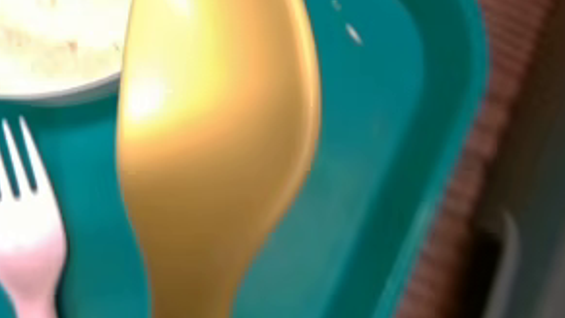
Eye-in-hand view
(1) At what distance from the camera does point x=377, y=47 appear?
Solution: About 8.9 inches.
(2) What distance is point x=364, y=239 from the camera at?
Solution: About 8.3 inches.
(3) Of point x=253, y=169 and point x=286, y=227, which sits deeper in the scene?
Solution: Point x=286, y=227.
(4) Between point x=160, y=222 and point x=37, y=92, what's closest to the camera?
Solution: Point x=160, y=222.
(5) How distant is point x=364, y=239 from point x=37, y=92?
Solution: About 4.4 inches.
